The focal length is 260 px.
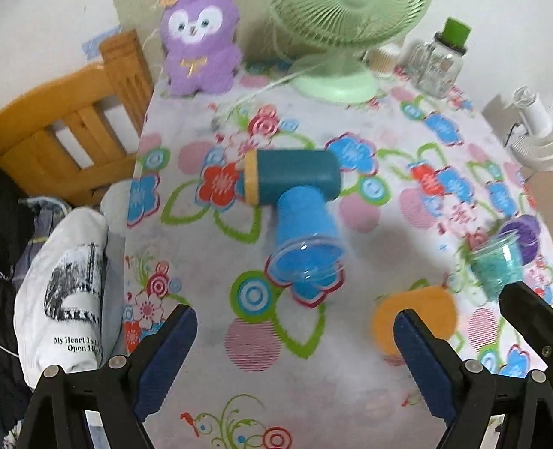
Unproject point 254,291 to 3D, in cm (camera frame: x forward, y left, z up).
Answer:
(27.7, 2.4, -7.2)

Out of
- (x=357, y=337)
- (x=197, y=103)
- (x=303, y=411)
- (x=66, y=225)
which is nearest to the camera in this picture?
(x=303, y=411)

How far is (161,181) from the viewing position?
344mm

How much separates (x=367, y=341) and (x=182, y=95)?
19.23 inches

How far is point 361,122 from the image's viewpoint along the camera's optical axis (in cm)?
39.6

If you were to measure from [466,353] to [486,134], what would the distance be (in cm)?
45.8

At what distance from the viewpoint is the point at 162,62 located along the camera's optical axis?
0.434 meters

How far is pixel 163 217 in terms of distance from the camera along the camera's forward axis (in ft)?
1.045

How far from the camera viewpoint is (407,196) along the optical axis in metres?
0.332

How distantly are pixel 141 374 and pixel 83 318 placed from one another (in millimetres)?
397

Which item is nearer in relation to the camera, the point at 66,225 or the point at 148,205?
the point at 148,205

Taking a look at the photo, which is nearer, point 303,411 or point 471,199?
point 303,411

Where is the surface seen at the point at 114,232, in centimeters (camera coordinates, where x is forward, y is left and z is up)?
(49.0, 34.8, -1.4)

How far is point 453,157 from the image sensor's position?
37.1 centimetres

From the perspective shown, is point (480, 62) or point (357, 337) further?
point (480, 62)

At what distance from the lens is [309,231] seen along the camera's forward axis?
23.1 cm

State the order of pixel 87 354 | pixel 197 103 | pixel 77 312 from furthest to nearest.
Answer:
pixel 197 103, pixel 77 312, pixel 87 354

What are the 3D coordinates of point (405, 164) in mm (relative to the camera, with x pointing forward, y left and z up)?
(358, -193, 93)

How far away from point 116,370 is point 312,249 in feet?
0.760

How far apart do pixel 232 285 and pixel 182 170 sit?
18.1 cm

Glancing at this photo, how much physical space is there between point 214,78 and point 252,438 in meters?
0.519

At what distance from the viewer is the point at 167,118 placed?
0.403 metres

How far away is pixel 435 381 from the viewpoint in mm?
64
